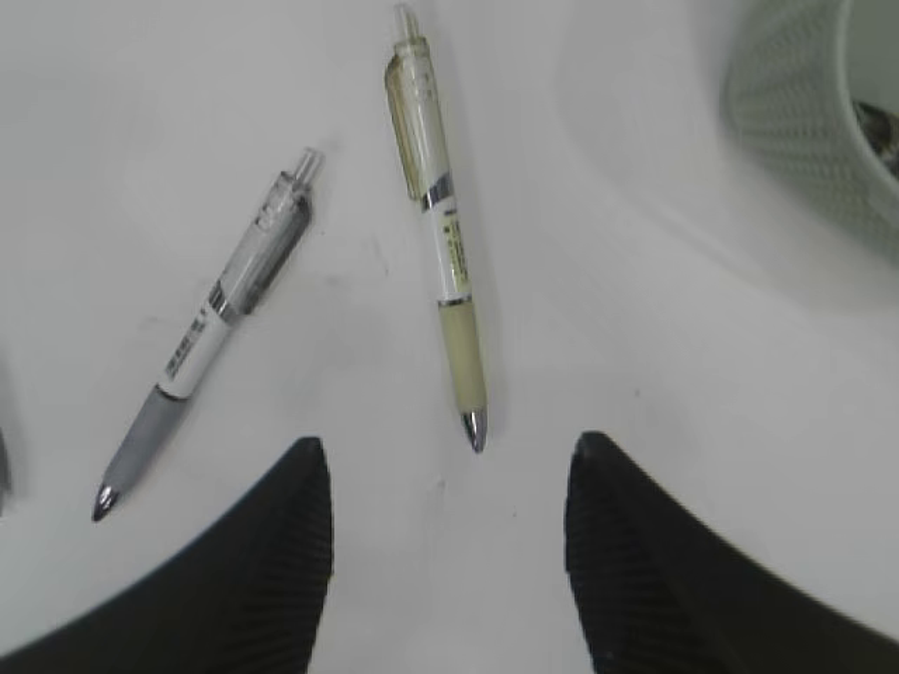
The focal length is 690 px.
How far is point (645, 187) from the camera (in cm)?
23.5
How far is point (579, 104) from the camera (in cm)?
23.0
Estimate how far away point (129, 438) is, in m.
0.24
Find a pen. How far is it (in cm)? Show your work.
Position in the image: (278, 225)
Edges: (107, 513), (321, 153)
Apparent size = √((321 - 107)² + (513 - 153)²) = 419 px
Physical size ≈ 14.6 cm
Depth = focal length × physical size / apparent size = 690 × 14.6 / 419 = 24.0 cm
